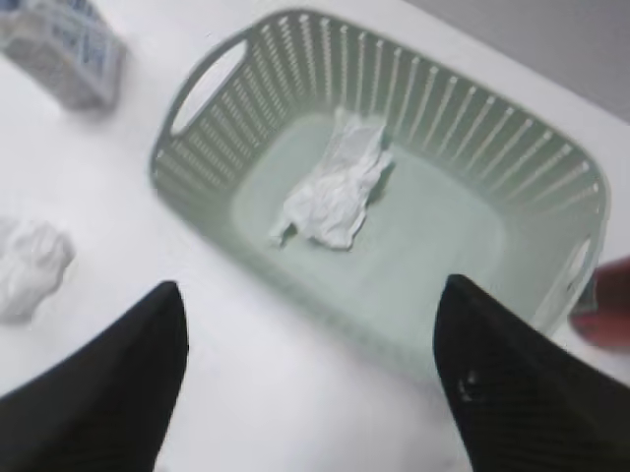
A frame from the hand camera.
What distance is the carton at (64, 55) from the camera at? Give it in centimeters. 29.6 cm
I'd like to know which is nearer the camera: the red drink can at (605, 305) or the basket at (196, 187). The red drink can
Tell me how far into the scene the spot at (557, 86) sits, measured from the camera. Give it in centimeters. 32.8 cm
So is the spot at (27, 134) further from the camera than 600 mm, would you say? No
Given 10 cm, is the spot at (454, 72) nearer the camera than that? No
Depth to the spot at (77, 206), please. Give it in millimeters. 330 mm
